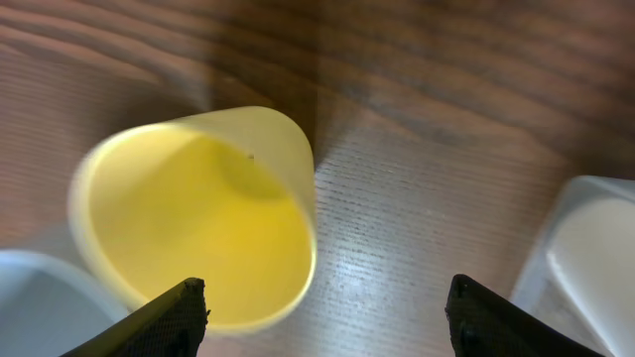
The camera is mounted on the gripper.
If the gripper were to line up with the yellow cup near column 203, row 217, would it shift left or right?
left
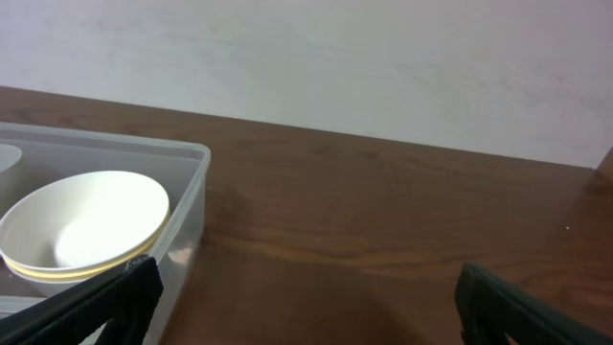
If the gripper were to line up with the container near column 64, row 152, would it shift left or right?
left
